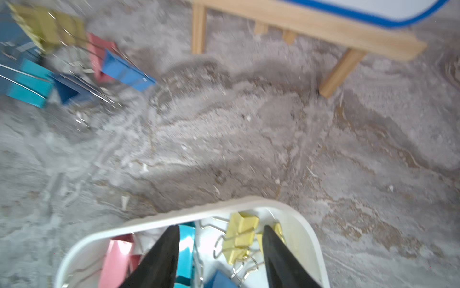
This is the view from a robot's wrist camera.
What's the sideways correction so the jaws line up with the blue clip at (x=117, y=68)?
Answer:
12.2 centimetres to the left.
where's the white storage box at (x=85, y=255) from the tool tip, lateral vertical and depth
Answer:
13.9 centimetres to the left, then 8.2 centimetres down, then 3.5 centimetres forward.
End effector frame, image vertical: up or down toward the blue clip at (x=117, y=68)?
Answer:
Up.
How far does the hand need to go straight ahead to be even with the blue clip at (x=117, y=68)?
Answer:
14.0 centimetres.
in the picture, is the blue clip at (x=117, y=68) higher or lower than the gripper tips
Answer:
Higher.
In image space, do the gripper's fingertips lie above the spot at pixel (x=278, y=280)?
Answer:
Yes.
